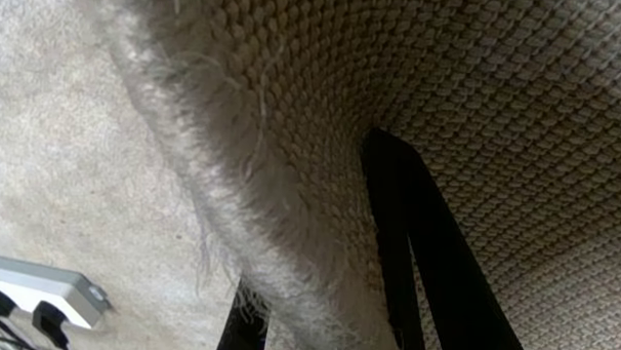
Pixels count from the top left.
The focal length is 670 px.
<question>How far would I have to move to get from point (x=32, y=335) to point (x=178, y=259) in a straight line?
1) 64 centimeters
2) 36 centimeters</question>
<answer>2) 36 centimeters</answer>
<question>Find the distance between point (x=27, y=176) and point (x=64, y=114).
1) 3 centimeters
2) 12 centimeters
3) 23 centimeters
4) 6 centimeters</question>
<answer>2) 12 centimeters</answer>
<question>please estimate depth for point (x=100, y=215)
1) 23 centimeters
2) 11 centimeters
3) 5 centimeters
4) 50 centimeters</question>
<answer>4) 50 centimeters</answer>
